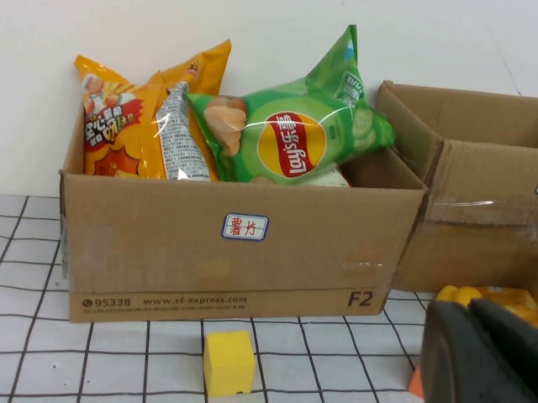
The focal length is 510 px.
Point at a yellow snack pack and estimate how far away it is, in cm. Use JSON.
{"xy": [118, 107], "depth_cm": 45.3}
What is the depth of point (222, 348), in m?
0.402
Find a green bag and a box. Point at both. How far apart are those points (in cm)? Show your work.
Green bag: pixel (277, 134), depth ≈ 45.0 cm
Box: pixel (155, 249), depth ≈ 41.5 cm
Gap in the image plane ≈ 14.1 cm
Depth gap = 45.0 - 41.5 = 3.5 cm
Total distance = sqrt(gap in the image plane^2 + depth gap^2) = sqrt(14.1^2 + 3.5^2) = 14.5 cm
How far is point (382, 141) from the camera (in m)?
0.497
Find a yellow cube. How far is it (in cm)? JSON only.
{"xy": [229, 354], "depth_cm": 39.7}
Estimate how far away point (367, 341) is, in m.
0.486
